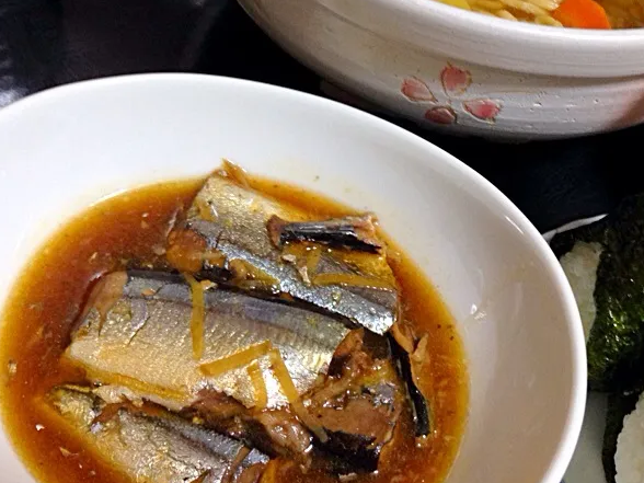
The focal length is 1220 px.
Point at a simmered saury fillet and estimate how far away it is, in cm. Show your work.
Pixel: (243, 367)
Edges: (82, 318), (398, 416)
Apparent size = sqrt((398 - 82)^2 + (416 - 318)^2) = 331 px
True size ≈ 9.3 cm
Depth = focal length * true size / apparent size = 1220 * 9.3 / 331 = 34.3 cm
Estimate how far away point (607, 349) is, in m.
0.371
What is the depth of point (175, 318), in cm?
34.7
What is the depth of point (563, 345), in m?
0.343
